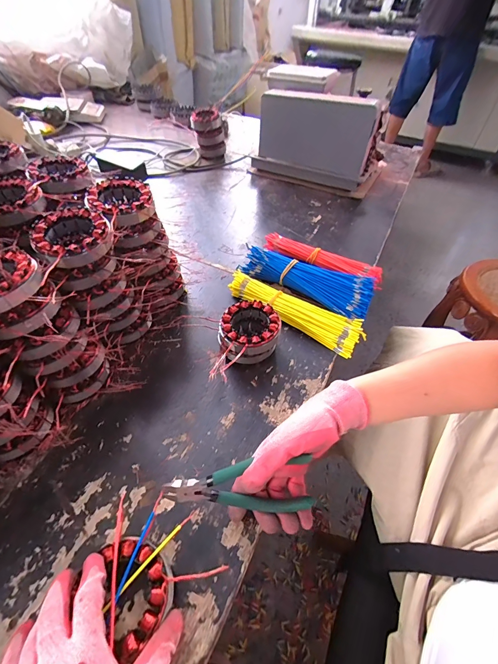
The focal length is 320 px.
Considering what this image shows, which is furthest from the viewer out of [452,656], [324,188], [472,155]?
[472,155]

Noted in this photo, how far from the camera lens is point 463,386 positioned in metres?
0.329

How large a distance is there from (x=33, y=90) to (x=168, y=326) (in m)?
1.401

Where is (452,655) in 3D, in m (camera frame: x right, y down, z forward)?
(0.194, 0.309, 0.303)

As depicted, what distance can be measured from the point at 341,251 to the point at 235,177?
43.9 cm

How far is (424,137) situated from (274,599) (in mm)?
2821

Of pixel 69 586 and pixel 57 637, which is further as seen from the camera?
pixel 69 586

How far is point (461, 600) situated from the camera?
13.26 inches

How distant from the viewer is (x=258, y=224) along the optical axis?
0.746 metres

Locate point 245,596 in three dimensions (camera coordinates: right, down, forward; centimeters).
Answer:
(-0.9, 60.9, 72.9)

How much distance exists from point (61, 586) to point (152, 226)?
0.413 m

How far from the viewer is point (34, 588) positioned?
30.4 centimetres

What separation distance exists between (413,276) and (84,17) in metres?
1.754

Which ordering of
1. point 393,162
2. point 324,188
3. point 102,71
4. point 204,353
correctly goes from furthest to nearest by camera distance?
point 102,71, point 393,162, point 324,188, point 204,353

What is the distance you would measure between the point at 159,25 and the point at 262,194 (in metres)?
1.407

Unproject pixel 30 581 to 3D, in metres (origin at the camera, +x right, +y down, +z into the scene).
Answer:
(-0.212, 0.242, 0.307)

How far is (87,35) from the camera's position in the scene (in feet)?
4.232

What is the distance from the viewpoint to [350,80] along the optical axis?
1.677 m

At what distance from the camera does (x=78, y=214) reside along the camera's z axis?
1.311 feet

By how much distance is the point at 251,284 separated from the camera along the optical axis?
1.830 ft

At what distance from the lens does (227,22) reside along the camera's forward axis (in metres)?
2.031

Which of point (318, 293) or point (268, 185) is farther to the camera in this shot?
point (268, 185)

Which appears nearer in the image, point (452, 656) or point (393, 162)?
point (452, 656)
